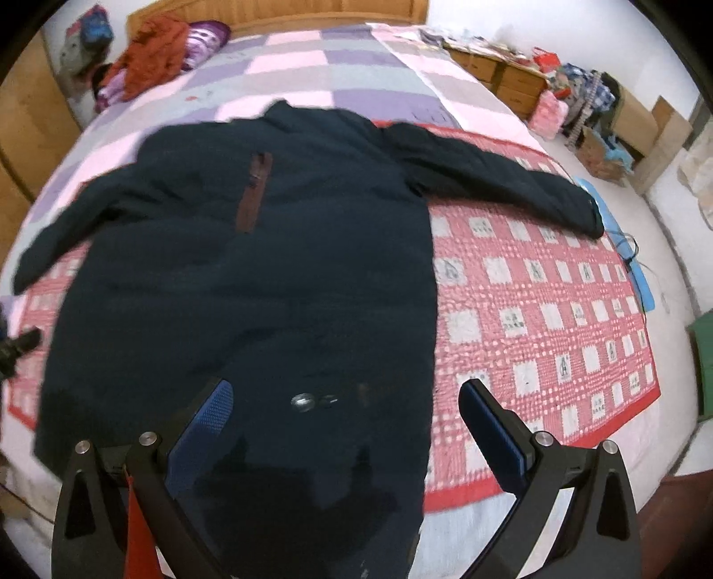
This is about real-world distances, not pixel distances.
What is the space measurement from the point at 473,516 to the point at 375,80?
1.026 m

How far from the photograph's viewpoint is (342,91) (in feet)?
1.971

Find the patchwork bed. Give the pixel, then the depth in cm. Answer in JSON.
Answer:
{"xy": [312, 67], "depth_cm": 71.5}

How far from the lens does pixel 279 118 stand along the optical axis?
37.4cm

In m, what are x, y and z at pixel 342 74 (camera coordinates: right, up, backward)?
(-0.018, 0.751, -0.676)

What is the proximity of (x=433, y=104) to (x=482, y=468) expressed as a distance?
0.819 m

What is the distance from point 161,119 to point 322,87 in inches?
21.89

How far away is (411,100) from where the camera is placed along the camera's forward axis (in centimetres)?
59.4

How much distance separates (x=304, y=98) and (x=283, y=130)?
34.0cm

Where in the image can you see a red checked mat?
[535,321]

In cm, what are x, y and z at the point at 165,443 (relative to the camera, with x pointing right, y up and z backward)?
(-5.5, -4.3, -6.1)

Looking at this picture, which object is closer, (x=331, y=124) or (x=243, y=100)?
(x=331, y=124)

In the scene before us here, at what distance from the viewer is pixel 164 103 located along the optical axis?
0.665m

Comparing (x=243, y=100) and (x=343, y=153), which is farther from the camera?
(x=243, y=100)

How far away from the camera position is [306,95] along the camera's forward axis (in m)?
0.590

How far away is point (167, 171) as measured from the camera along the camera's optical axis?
0.316 metres

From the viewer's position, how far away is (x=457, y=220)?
36.2cm

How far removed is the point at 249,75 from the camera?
69.7 cm
